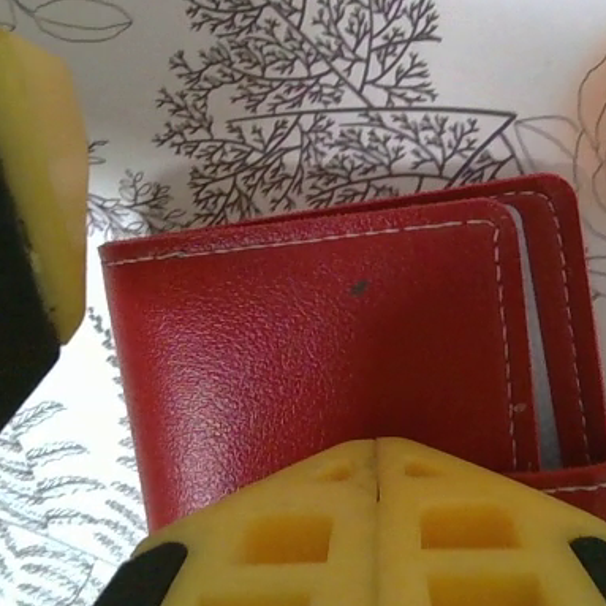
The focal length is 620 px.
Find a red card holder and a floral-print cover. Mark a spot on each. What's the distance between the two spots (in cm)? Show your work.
Red card holder: pixel (424, 317), depth ≈ 9.1 cm
Floral-print cover: pixel (288, 32), depth ≈ 10.8 cm
Offset across the image ≈ 5.2 cm
Depth offset = 10.8 − 9.1 = 1.7 cm
Total distance = √(offset across the image² + depth offset²) = √(5.2² + 1.7²) = 5.5 cm
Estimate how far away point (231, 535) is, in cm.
6.6
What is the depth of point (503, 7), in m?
0.100
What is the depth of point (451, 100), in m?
0.103
